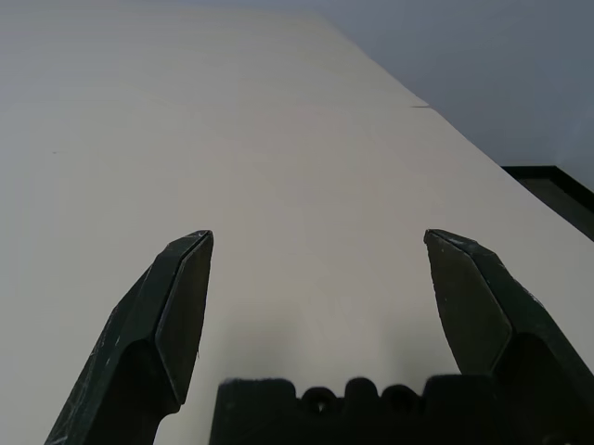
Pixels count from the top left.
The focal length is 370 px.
**Could you estimate how much farther point [228, 14] is from the camera than point [248, 162], in millimeters?**
Approx. 515 millimeters.

**Could you estimate how much farther point [127, 82] is from the camera than point [421, 158], in millimeters?**
Approx. 96 millimeters.

**Could you estimate how much farther point [521, 156] is from the camera than point [479, 37], in millimeters?**
Approx. 450 millimeters.

**depth from camera for point [178, 275]
Report lengths in millimeters.**
Approx. 89 millimeters.

